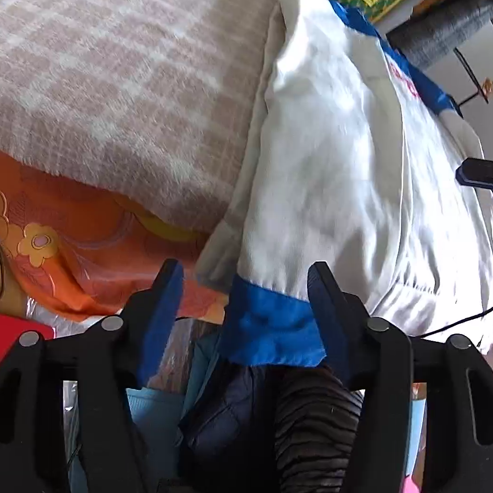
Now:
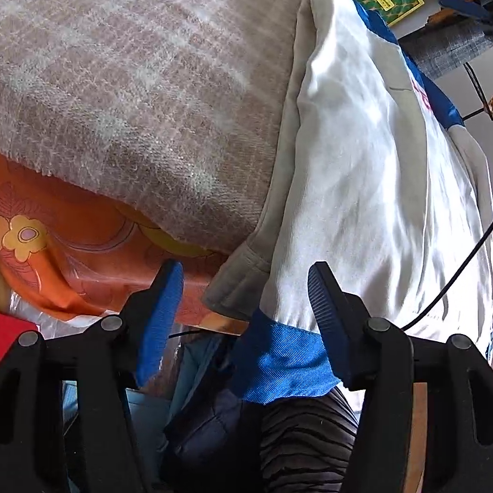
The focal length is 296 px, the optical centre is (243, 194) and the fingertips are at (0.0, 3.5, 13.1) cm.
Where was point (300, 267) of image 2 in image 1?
[269, 235]
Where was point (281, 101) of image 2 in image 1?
[252, 99]
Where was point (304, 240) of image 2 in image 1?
[271, 211]
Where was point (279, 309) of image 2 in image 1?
[253, 271]
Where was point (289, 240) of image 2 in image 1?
[257, 211]
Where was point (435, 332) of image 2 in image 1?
[426, 306]
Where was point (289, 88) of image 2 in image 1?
[259, 86]
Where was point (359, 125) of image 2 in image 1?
[323, 111]
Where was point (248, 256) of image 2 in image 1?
[227, 232]
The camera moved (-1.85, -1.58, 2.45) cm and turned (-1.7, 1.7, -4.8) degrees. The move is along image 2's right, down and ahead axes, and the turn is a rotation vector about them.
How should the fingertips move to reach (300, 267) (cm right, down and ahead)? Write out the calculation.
In image 1: (269, 235)
Lens distortion: small
Without the rotation = (269, 235) rotated by (1.7, -1.7, 4.8) degrees = (257, 228)
Disparity in x = 257 − 300 = -43 px
Pixels from centre = 257 − 243 = 14 px
Depth = (focal length × move right − pixels from centre × move ahead) / disparity = (296 × (-1.85) − 14 × 2.45) / (-43) = (-547.6 − 34.3) / (-43) = -581.9 / (-43) = 13.5 cm
Right of the camera = (x − centre x) × depth / focal length = (300 − 243) × 13.5 / 296 = 2.6 cm
Down from the camera = (y − centre y) × depth / focal length = (267 − 194) × 13.5 / 296 = 3.3 cm
From the fingertips = (right, down, depth) − fingertips = (2.6, 3.3, 13.5) − (0.0, 3.5, 13.1) = (2.6, -0.2, 0.4) cm
Is that point where the fingertips would close? maybe
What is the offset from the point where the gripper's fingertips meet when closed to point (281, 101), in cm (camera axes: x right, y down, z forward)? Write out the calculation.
In image 1: (252, 99)
Lens distortion: small
Without the rotation = (252, 99) rotated by (1.7, -1.7, 4.8) degrees = (252, 90)
Disparity in x = 252 − 281 = -29 px
Pixels from centre = 252 − 243 = 9 px
Depth = (focal length × move right − pixels from centre × move ahead) / disparity = (296 × (-1.85) − 9 × 2.45) / (-29) = (-547.6 − 22.05) / (-29) = -569.65 / (-29) = 19.6 cm
Right of the camera ≈ 2.6 cm
Down from the camera ≈ -6.4 cm
From the fingertips = (right, down, depth) − fingertips = (2.6, -6.4, 19.6) − (0.0, 3.5, 13.1) = (2.6, -9.9, 6.5) cm
Is that point where the fingertips would close? no
